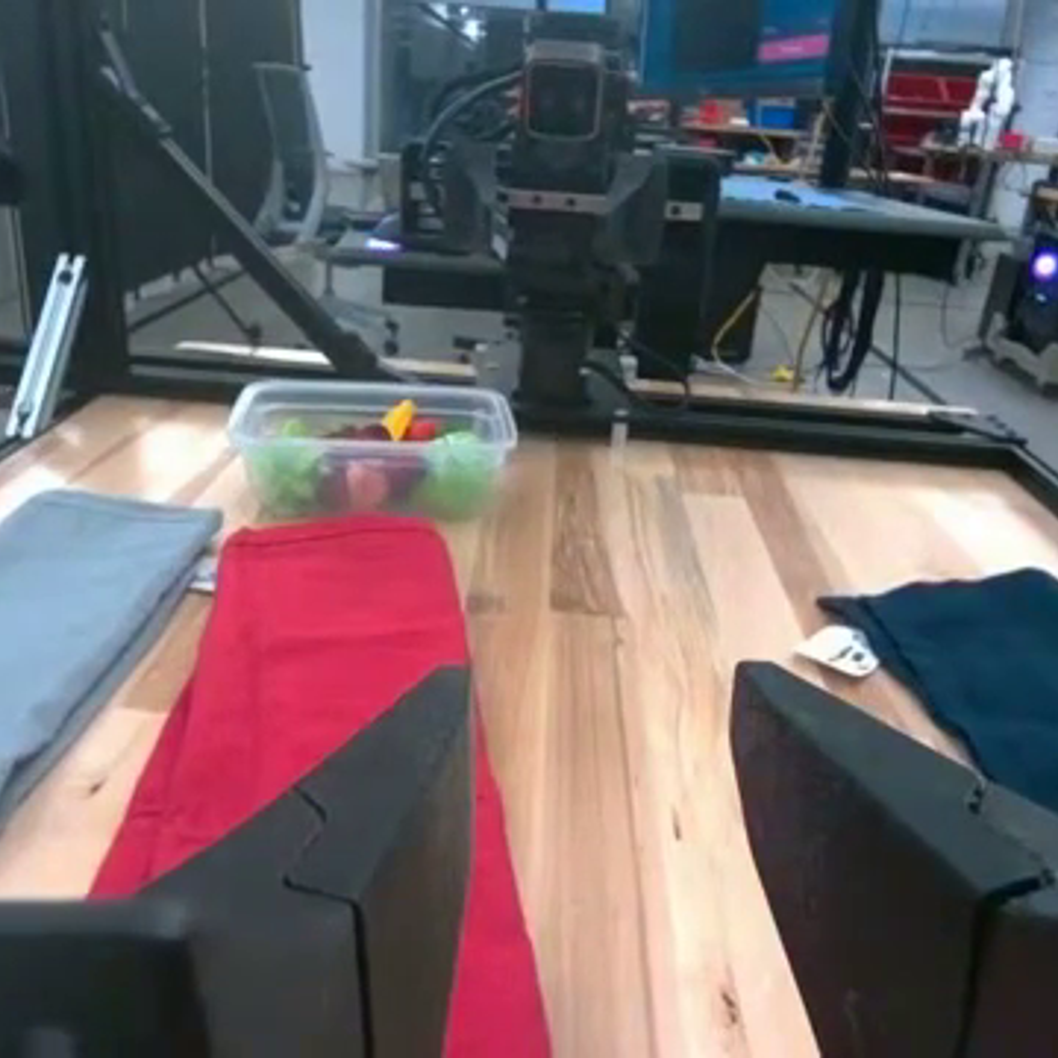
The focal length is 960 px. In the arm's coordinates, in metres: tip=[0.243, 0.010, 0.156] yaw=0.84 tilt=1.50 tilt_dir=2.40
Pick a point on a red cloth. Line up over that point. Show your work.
Red cloth: pixel (339, 618)
Where the gripper would land: below the image
Error right in the image ≈ -0.073 m
Error up in the image ≈ 0.301 m
Image right, in the arm's axes = (cos(yaw), sin(yaw)) = (cos(0.84), sin(0.84)) = (0.667, 0.745)
Image up, in the arm's axes = (-sin(yaw), cos(yaw)) = (-0.745, 0.667)
Move = error right * image right + error up * image up = -0.073 * (0.667, 0.745) + 0.301 * (-0.745, 0.667) = (-0.273, 0.146) m
Goal = tip + move = (0.243, 0.010) + (-0.273, 0.146) = (-0.030, 0.156) m
Length of the move = sqrt((-0.273)^2 + 0.146^2) = 0.310 m
Lined up already (within 0.02 m)? 0.310 >= 0.02, so no
